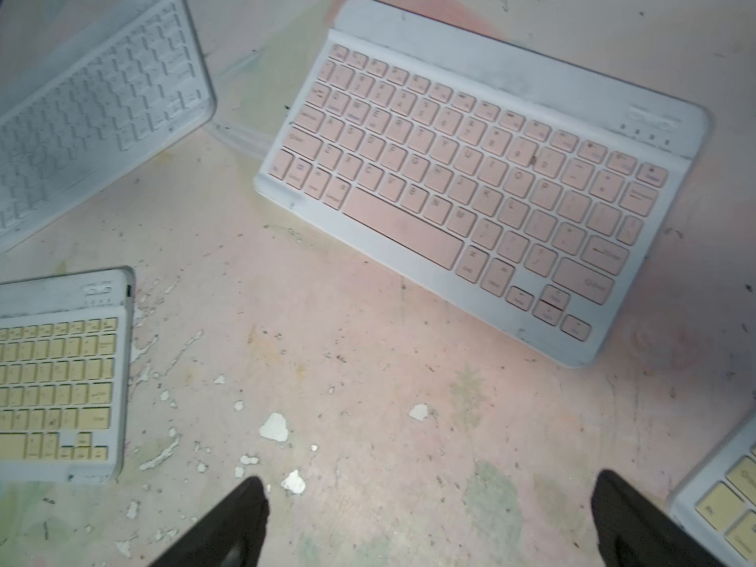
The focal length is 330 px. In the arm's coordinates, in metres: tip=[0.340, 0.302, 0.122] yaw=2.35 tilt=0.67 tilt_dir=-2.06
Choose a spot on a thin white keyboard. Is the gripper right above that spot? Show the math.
Thin white keyboard: at (523, 198)
Spot straight below the gripper: (462, 420)
Error right in the image ≈ 0.040 m
Error up in the image ≈ 0.124 m
Image right, in the arm's axes = (cos(yaw), sin(yaw)) = (cos(2.35), sin(2.35)) = (-0.703, 0.711)
Image up, in the arm's axes = (-sin(yaw), cos(yaw)) = (-0.711, -0.703)
Move = error right × image right + error up × image up = 0.040 × (-0.703, 0.711) + 0.124 × (-0.711, -0.703) = (-0.116, -0.059) m
New position = tip + move = (0.340, 0.302) + (-0.116, -0.059) = (0.224, 0.243) m
Distance to move = √((-0.116)² + (-0.059)²) = 0.130 m
Lined up (within 0.02 m)? 0.130 ≥ 0.02, so no
